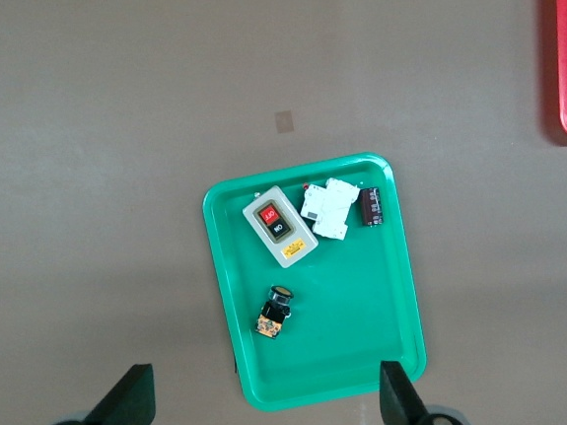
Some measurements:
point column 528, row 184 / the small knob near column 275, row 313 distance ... 0.402m.
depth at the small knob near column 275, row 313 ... 0.524m.
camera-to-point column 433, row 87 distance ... 0.533m.
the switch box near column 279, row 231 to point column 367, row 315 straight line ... 0.185m.
